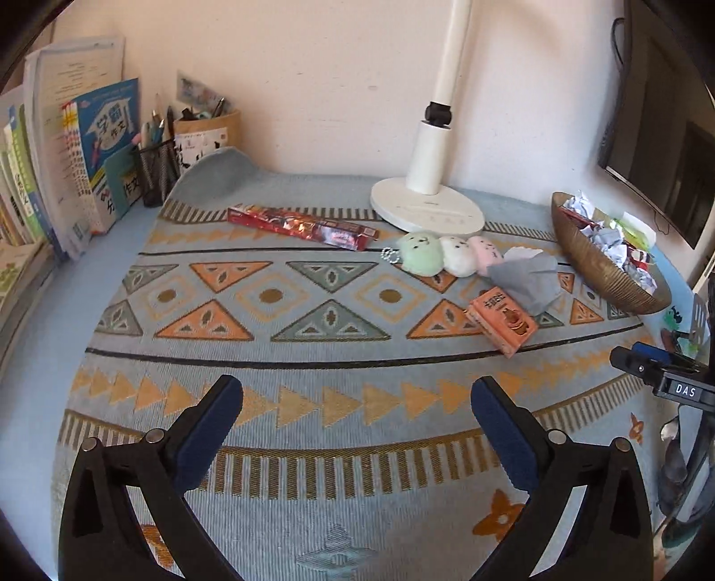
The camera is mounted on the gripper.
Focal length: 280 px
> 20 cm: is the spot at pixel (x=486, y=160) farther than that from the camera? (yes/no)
yes
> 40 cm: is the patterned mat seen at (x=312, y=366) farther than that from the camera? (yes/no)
no
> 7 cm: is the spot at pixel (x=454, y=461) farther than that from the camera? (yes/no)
yes
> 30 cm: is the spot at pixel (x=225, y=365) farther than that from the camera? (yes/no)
no
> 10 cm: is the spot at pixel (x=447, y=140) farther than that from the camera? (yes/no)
yes
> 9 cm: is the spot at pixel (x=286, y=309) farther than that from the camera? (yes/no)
yes
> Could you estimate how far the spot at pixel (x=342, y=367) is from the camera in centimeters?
around 18.1 cm
